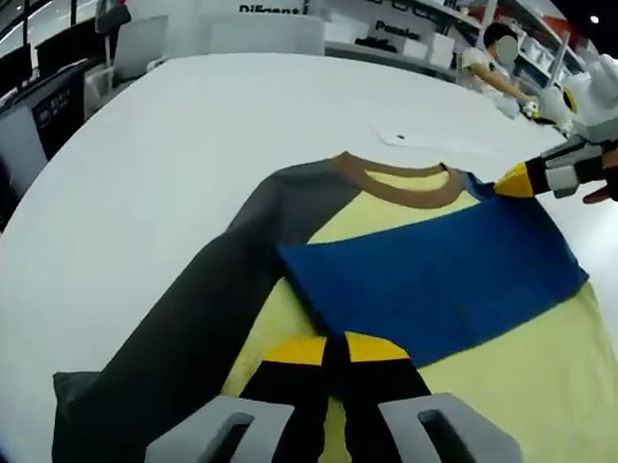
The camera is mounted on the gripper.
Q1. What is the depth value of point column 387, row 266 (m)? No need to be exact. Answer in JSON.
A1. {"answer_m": 0.15}

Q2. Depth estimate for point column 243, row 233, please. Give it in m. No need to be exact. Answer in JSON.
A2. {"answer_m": 0.14}

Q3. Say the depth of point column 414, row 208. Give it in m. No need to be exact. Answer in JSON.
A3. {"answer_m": 0.20}

